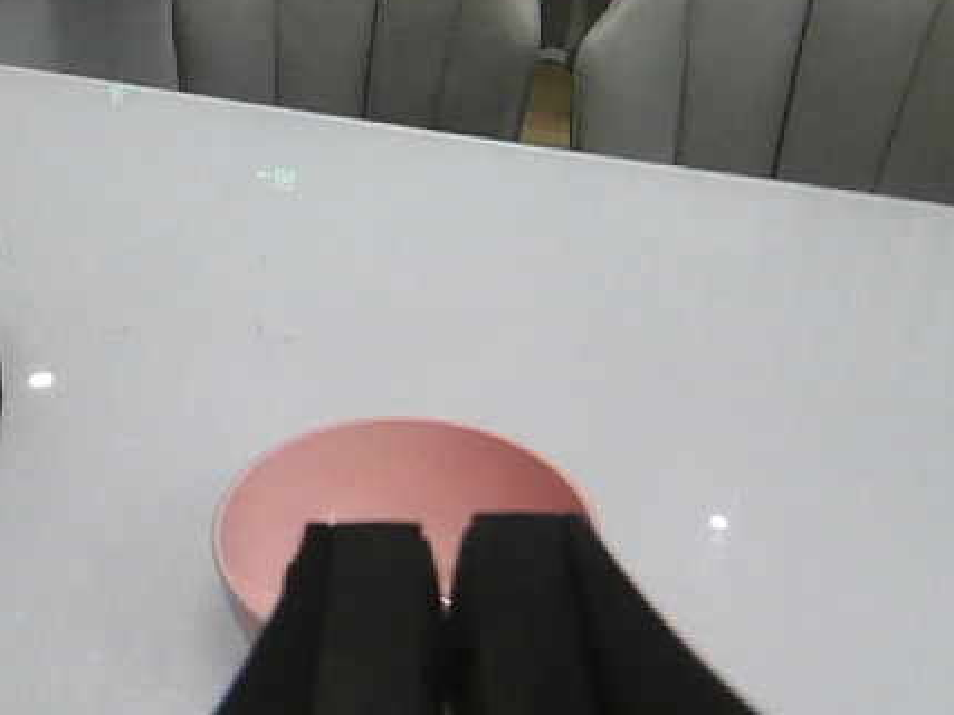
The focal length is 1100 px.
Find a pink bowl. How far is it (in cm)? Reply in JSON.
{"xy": [434, 472], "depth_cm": 44.7}
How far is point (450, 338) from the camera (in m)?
0.633
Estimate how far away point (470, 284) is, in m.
0.700
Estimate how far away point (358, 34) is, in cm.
145.2
